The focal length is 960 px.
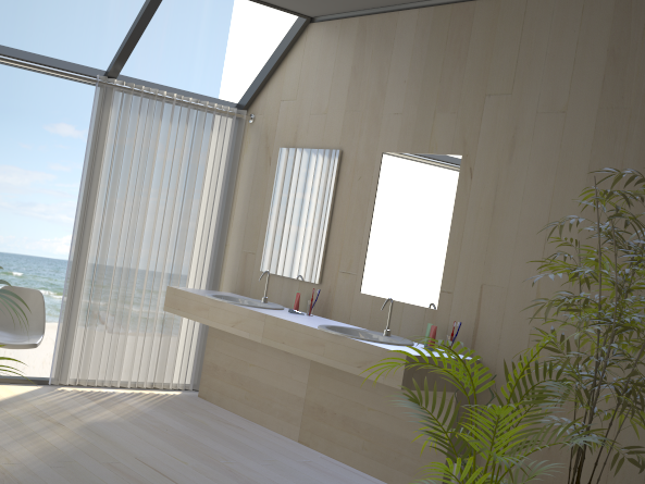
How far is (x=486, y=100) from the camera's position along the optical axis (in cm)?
529

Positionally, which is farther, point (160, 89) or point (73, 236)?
point (160, 89)

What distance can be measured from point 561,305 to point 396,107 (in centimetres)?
232

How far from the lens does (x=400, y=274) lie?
5647mm

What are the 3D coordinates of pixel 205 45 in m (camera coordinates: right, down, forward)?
(-2.09, -3.50, 16.97)

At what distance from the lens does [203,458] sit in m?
5.16

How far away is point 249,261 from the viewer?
22.4ft

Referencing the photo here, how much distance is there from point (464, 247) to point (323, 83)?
5.75 feet

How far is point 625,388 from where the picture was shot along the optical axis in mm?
3895

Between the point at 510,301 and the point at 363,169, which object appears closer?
the point at 510,301

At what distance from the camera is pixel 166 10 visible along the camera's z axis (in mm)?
16720

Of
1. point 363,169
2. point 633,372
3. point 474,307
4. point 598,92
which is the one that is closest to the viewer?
point 633,372

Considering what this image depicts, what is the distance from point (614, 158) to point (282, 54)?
285 centimetres

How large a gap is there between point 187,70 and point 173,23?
0.85 metres

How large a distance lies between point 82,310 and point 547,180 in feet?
10.5

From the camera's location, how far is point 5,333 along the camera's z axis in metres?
5.79

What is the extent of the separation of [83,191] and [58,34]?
10.7 metres

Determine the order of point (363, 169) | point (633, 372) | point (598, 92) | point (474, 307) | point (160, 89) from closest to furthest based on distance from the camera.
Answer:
point (633, 372) < point (598, 92) < point (474, 307) < point (363, 169) < point (160, 89)

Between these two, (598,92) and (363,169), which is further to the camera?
(363,169)

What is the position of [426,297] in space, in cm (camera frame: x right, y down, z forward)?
(58, 31, 546)

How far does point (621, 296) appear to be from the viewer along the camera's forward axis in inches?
162

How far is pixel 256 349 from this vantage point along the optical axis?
21.1ft

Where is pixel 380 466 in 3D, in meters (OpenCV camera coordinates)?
(0.32, 1.24, 5.39)
